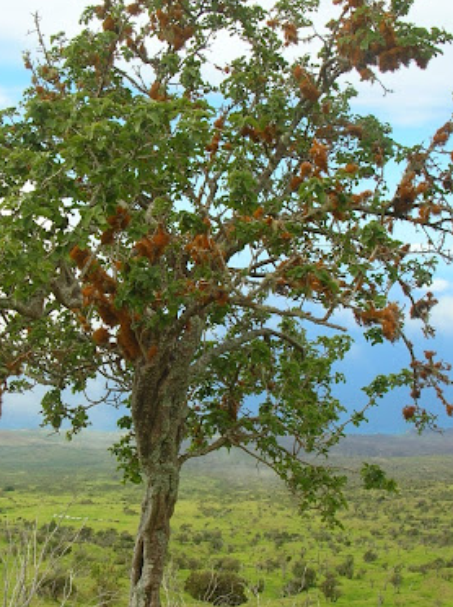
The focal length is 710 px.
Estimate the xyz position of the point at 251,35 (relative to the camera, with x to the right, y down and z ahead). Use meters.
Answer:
(0.45, -5.07, 14.21)

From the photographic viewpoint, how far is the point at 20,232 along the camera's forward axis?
8.00 metres

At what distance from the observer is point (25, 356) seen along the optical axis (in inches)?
393

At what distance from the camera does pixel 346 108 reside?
14.1 m

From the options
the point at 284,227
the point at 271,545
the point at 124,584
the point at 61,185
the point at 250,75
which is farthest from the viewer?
the point at 271,545

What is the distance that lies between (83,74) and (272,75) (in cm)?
372

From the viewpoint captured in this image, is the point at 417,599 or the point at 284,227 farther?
the point at 417,599

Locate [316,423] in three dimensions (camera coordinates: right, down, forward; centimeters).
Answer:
(152, 203, 1209)

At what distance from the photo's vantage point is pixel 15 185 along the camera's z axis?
943 centimetres

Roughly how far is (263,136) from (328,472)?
601 centimetres

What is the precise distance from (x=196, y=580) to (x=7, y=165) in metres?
42.3

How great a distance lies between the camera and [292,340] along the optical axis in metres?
11.5

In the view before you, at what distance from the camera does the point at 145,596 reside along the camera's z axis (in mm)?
10264

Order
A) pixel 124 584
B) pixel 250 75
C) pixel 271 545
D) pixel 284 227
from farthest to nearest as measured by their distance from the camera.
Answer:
pixel 271 545
pixel 124 584
pixel 250 75
pixel 284 227

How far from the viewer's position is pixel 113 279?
961 centimetres

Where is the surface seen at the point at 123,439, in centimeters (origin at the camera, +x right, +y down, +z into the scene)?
(-200, 263, 1352)

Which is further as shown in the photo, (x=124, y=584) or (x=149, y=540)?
(x=124, y=584)

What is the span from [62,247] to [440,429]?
647cm

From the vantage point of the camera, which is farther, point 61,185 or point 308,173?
point 308,173

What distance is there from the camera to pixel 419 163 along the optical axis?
479 inches

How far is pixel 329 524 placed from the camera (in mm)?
12962

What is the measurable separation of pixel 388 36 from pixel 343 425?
22.0ft

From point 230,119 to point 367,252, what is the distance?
107 inches
